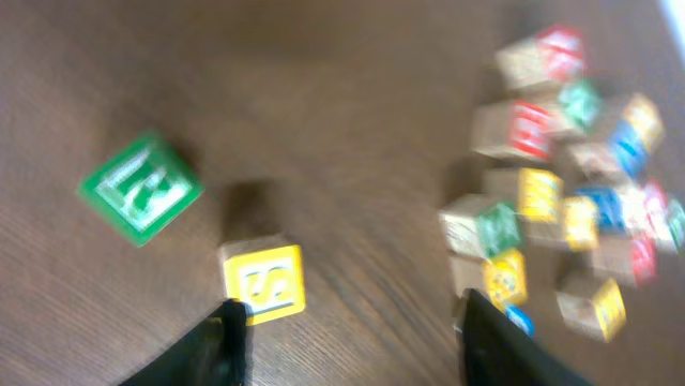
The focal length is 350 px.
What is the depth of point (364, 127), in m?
0.20
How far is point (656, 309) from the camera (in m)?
0.35
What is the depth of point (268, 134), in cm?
17.8
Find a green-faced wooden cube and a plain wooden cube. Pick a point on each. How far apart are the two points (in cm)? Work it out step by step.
Green-faced wooden cube: at (143, 187), depth ≈ 12.9 cm
Plain wooden cube: at (589, 295), depth ≈ 26.2 cm
Difference in the image plane ≈ 27.4 cm
Depth difference = 26.2 − 12.9 = 13.3 cm
Distance = √(difference in the image plane² + depth difference²) = √(27.4² + 13.3²) = 30.5 cm
